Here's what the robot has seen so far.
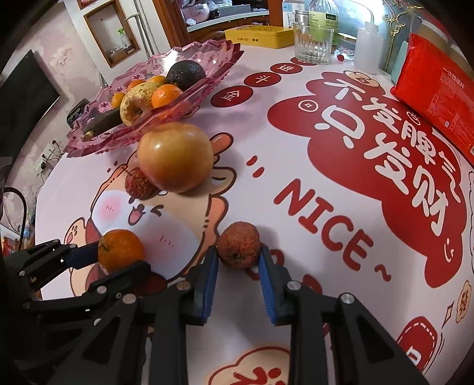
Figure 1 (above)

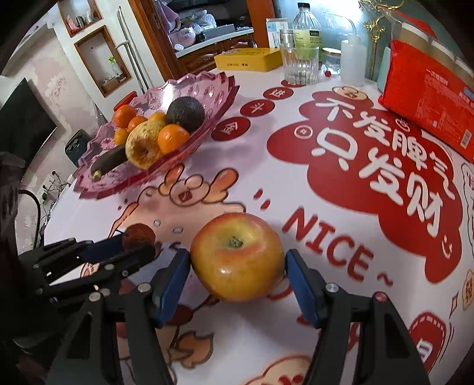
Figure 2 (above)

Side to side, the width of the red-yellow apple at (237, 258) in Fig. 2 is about 0.06 metres.
